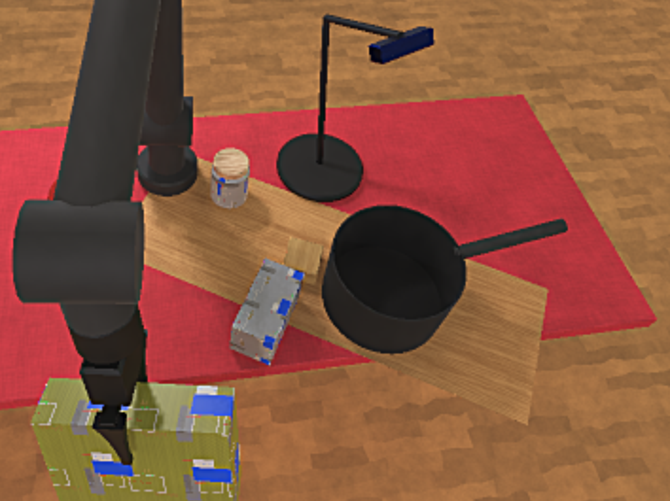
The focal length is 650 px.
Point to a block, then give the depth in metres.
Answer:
[303, 258], 1.066 metres

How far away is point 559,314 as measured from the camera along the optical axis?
113.4 centimetres

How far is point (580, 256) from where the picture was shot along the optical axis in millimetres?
1208

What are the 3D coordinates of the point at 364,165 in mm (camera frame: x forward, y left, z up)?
(1240, -55, 161)

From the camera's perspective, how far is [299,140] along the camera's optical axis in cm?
122.3

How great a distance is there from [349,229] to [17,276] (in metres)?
0.64

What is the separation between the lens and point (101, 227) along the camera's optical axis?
1.572 ft

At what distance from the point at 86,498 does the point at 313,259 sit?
1.576 feet

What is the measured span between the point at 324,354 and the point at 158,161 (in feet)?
1.37

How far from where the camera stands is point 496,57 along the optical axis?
2740 millimetres

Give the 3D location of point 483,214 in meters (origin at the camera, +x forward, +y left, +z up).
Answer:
(1.223, -0.263, 0.068)

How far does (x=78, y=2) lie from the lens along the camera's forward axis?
2.53 metres

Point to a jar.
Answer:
(229, 178)

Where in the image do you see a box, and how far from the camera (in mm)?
(161, 447), 693 mm

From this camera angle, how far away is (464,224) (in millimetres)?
1204

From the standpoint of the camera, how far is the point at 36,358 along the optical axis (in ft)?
3.06

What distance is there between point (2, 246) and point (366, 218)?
592 mm
